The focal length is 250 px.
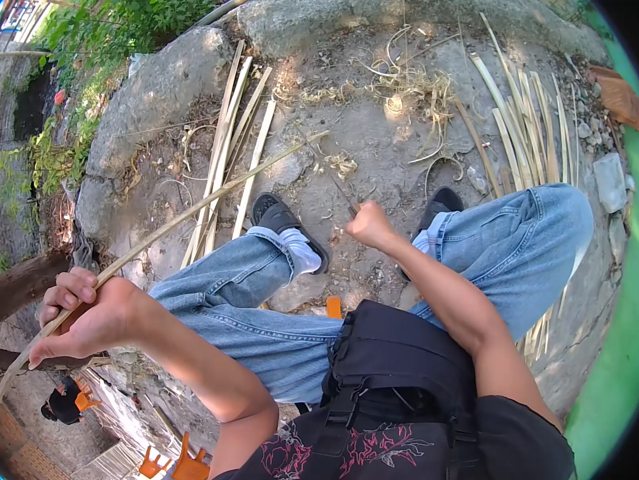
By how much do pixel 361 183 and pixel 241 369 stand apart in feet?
1.808

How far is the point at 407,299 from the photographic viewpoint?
2.260 feet

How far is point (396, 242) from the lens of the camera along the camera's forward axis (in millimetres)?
398

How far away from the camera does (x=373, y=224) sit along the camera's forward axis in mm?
422

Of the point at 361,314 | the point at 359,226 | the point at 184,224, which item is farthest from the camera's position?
the point at 184,224

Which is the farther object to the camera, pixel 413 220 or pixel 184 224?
pixel 184 224

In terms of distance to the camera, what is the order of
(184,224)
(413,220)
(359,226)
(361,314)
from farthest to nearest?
(184,224)
(413,220)
(359,226)
(361,314)

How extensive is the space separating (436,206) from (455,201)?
0.199 ft

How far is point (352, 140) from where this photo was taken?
25.53 inches

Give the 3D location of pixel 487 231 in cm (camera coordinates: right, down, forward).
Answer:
(30.5, -1.6, 37.0)

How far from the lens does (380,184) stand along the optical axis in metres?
0.658

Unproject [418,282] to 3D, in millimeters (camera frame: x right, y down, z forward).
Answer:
(161, 67, 372)

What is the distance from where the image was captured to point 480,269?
338 millimetres

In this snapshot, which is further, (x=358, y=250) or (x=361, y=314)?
(x=358, y=250)

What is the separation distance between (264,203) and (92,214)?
0.788 m

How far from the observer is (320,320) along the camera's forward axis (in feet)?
1.367

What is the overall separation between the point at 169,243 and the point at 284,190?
0.465 metres

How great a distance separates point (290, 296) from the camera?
2.389 feet

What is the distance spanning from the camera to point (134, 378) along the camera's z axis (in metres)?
1.026

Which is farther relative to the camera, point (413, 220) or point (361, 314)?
point (413, 220)

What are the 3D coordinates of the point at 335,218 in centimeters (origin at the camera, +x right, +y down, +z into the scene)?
(4.4, -6.0, 68.9)

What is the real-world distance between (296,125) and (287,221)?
28.2 centimetres

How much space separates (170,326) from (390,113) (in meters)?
0.696
